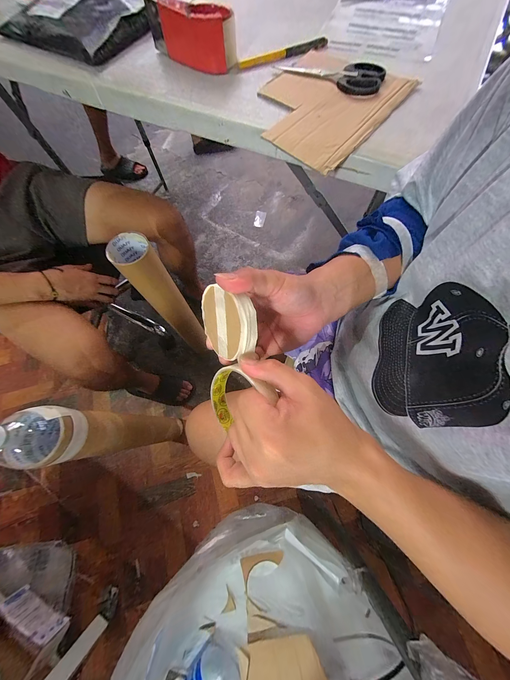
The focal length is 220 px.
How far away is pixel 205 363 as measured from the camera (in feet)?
3.279

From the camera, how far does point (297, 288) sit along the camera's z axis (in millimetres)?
214

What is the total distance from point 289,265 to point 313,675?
4.078 feet

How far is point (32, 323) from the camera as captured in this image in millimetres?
451

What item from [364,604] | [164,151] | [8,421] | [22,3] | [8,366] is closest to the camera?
[8,421]

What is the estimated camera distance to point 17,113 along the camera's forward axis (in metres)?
0.717

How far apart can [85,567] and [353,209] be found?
192.6 cm

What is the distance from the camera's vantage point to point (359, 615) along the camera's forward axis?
391mm

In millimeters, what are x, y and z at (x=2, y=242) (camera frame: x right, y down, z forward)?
(-598, -231, 531)

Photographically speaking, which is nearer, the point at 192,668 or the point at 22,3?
the point at 192,668

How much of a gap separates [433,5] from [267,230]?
88.6 centimetres

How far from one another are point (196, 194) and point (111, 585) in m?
1.859

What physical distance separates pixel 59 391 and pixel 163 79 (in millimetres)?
1127

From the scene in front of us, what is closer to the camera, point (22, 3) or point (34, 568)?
point (22, 3)

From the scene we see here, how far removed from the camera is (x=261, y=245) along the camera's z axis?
4.037 ft

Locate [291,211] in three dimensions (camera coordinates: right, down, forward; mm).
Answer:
(216, -761, 1329)

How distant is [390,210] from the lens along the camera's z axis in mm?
281

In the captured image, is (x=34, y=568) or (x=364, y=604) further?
(x=34, y=568)

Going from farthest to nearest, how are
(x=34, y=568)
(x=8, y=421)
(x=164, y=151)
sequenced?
(x=164, y=151) → (x=34, y=568) → (x=8, y=421)

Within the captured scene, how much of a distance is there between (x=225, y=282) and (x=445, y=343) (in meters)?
0.215

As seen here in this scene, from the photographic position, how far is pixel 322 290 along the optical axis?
237 millimetres

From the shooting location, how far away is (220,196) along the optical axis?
1.384m

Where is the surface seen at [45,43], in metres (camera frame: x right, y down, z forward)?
(-0.414, -0.585, 0.443)
